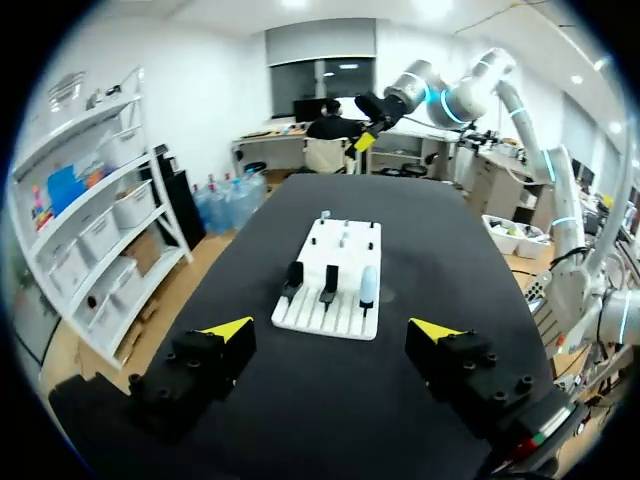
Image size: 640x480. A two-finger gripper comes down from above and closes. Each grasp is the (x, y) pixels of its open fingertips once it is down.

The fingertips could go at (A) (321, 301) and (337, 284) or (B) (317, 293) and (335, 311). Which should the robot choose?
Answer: B

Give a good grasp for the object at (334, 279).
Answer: [[317, 291], [342, 294]]

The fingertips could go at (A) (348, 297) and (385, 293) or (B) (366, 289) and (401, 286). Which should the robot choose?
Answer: A

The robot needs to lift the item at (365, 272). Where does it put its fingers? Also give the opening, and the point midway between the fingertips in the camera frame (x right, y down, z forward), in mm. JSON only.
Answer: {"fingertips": [[352, 291], [381, 293]], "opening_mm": 43, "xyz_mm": [55, 72, 303]}

